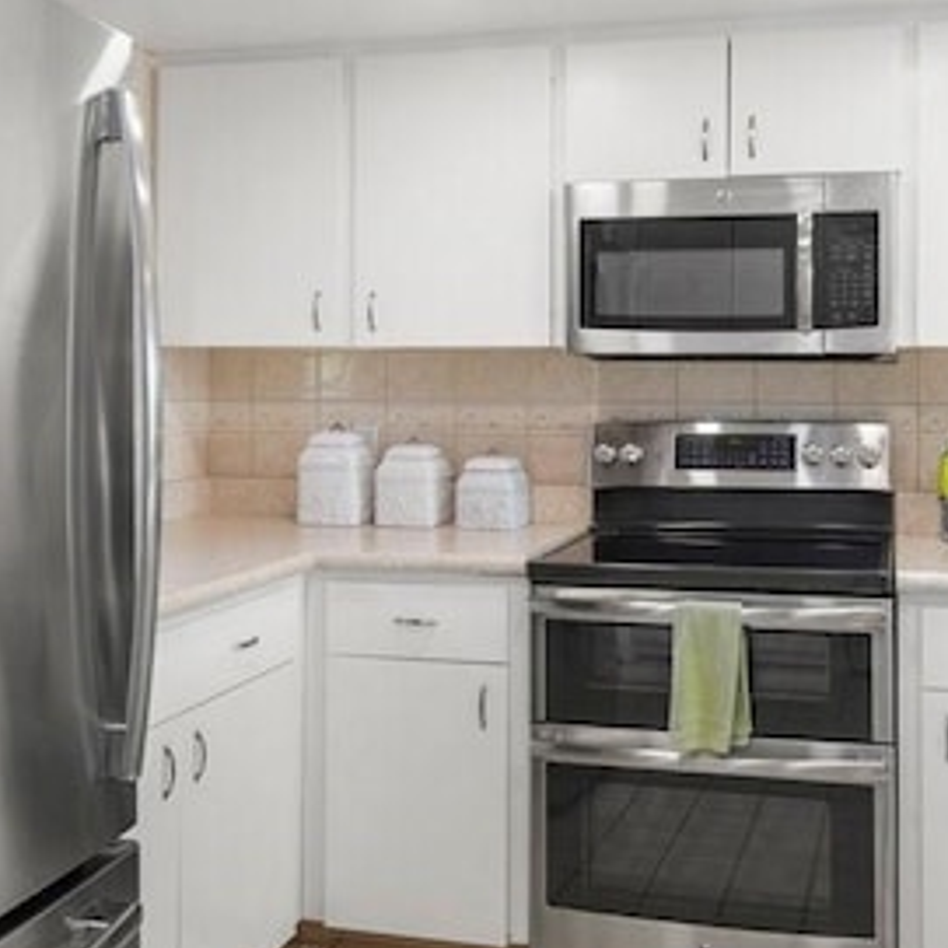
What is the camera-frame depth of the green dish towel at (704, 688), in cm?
277.3
